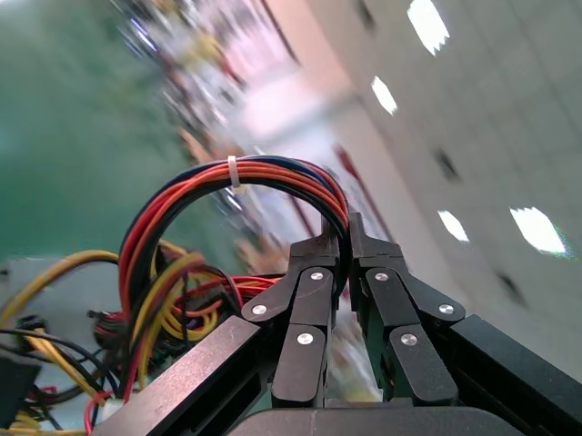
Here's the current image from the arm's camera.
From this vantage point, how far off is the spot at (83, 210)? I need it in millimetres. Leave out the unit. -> 2574
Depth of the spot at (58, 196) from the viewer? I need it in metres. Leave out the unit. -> 2.432
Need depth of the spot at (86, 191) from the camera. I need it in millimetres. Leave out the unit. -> 2714
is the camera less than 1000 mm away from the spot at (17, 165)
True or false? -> False.
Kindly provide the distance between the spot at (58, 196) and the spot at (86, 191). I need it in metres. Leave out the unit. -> 0.288
